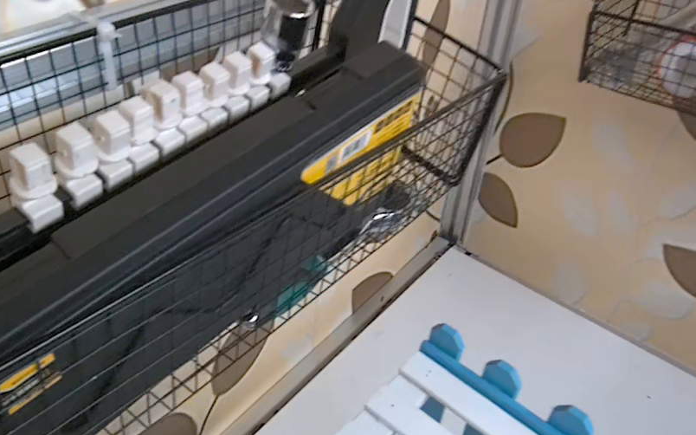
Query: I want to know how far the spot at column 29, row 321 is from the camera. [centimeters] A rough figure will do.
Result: 16 centimeters
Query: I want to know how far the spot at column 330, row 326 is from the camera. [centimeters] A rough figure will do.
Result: 72 centimeters
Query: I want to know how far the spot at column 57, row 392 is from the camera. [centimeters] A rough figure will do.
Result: 18 centimeters
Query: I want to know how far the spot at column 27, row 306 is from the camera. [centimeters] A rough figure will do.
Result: 16 centimeters
